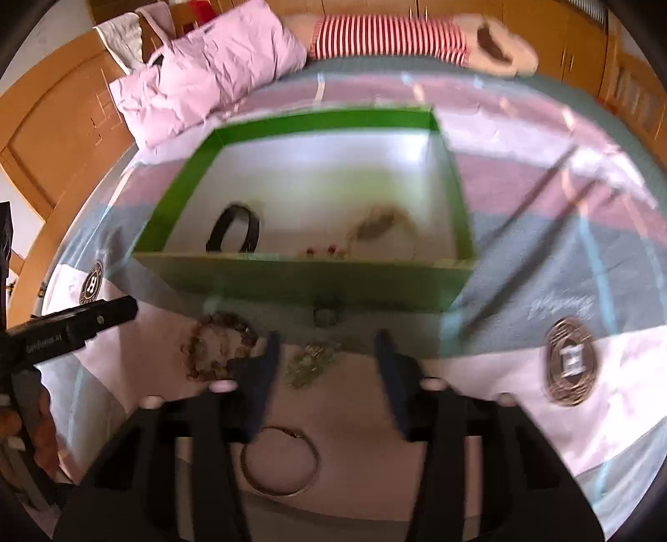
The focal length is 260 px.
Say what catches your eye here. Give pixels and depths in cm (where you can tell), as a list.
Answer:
- black bangle (234, 228)
- brown beaded bracelet (217, 348)
- green box (300, 282): 17.4 cm

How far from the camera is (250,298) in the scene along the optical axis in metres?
0.221

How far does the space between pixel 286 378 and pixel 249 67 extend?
693mm

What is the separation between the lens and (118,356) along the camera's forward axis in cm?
21.0

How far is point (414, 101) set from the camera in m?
0.383

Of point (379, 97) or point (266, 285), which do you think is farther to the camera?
point (379, 97)

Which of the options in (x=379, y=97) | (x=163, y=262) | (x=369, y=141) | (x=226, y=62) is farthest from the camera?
(x=226, y=62)

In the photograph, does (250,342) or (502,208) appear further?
(502,208)

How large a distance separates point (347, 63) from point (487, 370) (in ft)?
2.670

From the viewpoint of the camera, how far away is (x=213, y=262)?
0.167m

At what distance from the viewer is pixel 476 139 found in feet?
0.983

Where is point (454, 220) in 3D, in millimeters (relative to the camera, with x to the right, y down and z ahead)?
(95, -39, 175)

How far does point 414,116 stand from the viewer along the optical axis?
23.6cm

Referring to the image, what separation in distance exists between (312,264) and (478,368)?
0.145 meters

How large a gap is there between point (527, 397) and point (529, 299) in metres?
0.086

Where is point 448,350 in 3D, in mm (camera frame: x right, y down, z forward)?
(90, 59, 173)

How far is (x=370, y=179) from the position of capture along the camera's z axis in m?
0.276

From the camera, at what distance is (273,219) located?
0.880ft
